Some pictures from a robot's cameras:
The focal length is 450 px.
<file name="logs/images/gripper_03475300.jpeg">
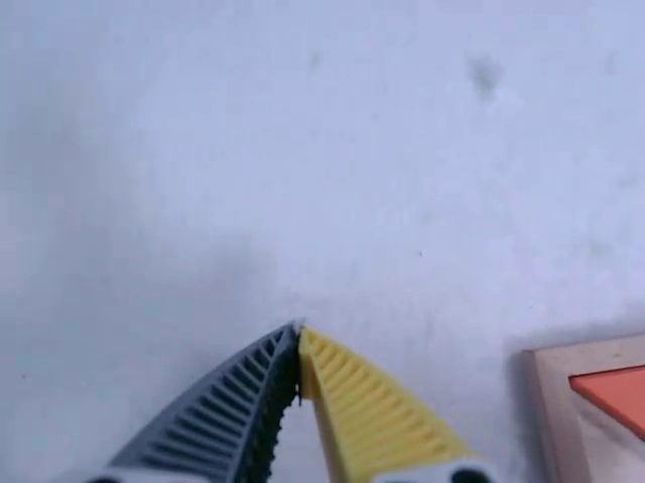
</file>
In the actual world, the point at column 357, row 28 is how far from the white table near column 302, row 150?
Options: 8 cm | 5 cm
5 cm
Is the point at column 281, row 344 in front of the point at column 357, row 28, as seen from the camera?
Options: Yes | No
Yes
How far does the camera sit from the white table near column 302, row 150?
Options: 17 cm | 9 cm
17 cm
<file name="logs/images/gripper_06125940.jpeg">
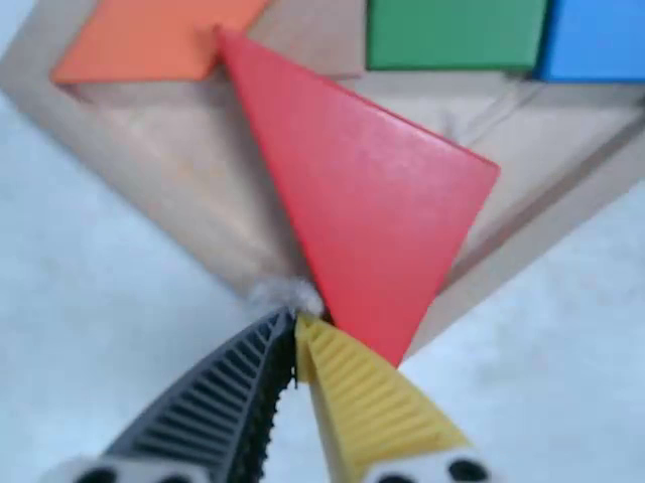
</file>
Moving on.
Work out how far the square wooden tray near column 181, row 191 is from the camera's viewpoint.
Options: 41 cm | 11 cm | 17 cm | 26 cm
11 cm
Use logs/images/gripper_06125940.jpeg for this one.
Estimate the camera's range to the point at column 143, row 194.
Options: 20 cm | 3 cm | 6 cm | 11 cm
11 cm
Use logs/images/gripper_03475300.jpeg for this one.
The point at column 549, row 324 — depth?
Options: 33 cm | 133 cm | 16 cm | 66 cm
16 cm
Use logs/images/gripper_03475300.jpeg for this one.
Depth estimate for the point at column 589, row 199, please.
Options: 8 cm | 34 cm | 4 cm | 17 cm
17 cm
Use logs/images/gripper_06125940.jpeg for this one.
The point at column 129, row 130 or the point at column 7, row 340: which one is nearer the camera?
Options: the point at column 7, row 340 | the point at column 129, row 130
the point at column 129, row 130
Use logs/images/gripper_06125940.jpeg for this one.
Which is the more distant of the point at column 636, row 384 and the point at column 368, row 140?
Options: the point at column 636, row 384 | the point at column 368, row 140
the point at column 636, row 384
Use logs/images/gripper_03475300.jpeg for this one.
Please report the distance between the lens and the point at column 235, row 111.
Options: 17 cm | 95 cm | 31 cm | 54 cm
17 cm
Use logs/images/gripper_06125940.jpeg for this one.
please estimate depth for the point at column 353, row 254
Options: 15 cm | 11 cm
11 cm
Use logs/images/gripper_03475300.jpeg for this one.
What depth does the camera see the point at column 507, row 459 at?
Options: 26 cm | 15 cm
15 cm
